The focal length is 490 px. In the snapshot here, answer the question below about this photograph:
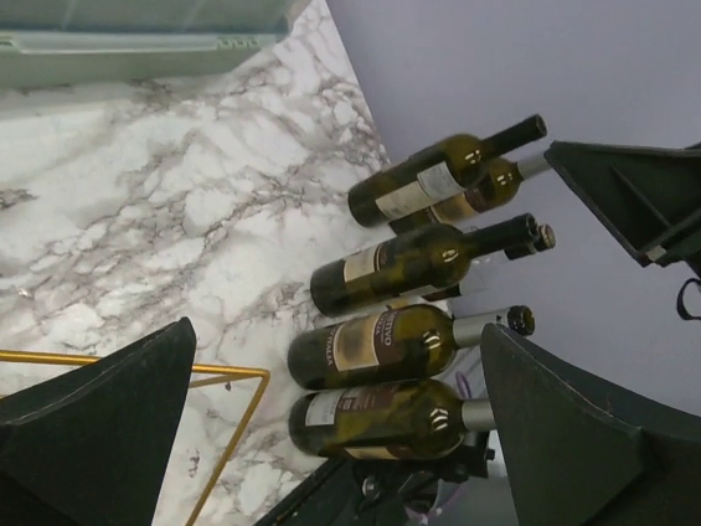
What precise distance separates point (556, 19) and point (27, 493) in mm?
790

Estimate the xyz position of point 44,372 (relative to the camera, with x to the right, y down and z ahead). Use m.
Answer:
(-0.255, 0.091, 0.404)

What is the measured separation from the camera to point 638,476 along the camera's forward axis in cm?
6.6

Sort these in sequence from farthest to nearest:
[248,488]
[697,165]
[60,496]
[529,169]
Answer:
[529,169]
[248,488]
[697,165]
[60,496]

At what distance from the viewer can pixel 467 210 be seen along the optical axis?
711 millimetres

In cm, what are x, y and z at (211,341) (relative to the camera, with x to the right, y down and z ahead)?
(-14.8, 8.4, 52.0)

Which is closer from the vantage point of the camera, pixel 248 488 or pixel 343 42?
pixel 248 488

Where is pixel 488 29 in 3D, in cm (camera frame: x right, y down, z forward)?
(20.9, -35.5, 73.7)

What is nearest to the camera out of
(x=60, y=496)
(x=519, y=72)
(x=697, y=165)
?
(x=60, y=496)

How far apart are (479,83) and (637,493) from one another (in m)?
0.787

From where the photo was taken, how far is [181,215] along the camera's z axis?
0.534 metres

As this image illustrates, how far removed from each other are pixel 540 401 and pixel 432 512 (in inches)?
26.37

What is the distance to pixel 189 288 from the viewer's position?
51.7 cm

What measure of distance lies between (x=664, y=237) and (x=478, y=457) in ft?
1.280

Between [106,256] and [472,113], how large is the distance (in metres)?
0.588

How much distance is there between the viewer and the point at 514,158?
2.526 ft

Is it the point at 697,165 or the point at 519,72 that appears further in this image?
the point at 519,72

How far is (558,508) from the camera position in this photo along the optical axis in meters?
0.092

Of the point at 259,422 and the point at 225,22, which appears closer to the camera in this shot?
the point at 225,22

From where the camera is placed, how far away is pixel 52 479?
8.1cm

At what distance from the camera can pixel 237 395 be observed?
52.4 centimetres

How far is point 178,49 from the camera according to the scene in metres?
0.454

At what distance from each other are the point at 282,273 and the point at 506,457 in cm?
50.6
